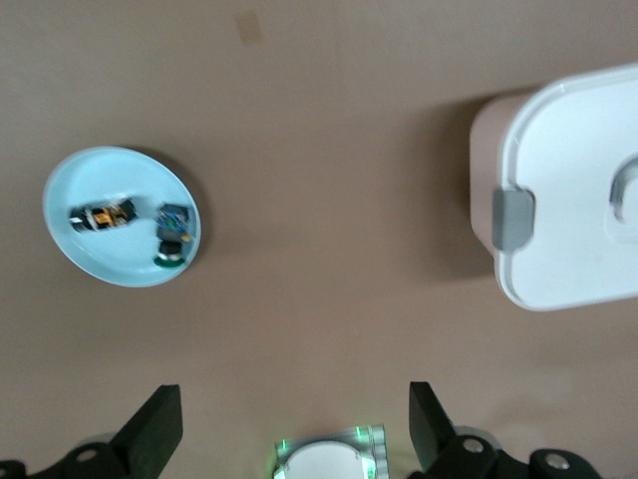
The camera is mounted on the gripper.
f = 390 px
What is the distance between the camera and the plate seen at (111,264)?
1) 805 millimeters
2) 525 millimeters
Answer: 2
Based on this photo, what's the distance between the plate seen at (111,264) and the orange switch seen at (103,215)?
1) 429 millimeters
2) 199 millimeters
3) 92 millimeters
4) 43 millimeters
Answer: 3
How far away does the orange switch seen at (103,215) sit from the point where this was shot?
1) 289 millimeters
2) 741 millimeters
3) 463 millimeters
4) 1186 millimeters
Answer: 3
